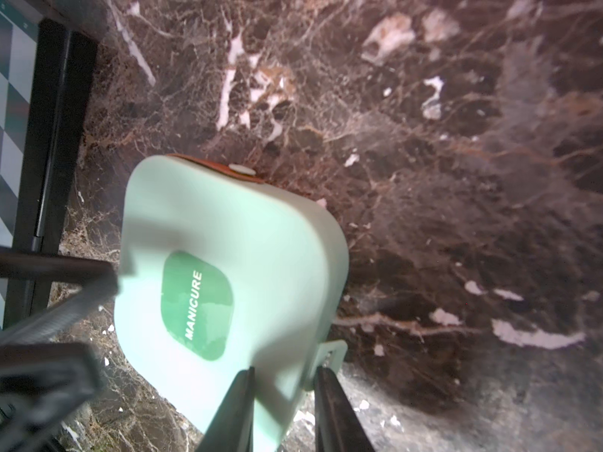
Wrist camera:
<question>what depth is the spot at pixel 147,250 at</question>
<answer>10.9cm</answer>
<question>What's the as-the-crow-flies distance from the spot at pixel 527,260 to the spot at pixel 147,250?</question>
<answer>14.1cm</answer>
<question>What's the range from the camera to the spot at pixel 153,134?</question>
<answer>14.4cm</answer>
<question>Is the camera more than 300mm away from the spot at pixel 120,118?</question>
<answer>No</answer>
